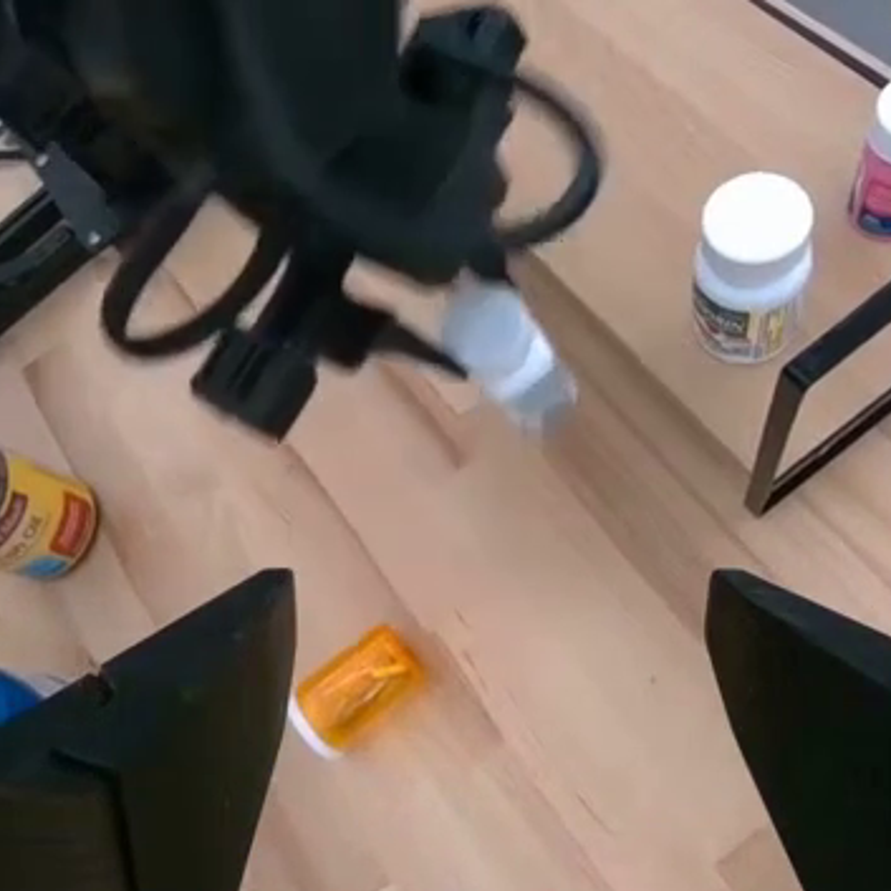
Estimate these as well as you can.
**Across the image, toward the small orange bottle at pixel (x=369, y=680), which way does the white-capped medicine bottle at pixel (x=755, y=251) need to go? Left or right?**
Left.

**If the robot picked up the small orange bottle at pixel (x=369, y=680) and carried it over to the white-capped medicine bottle at pixel (x=755, y=251), would it move up or down in the image?**
Up.

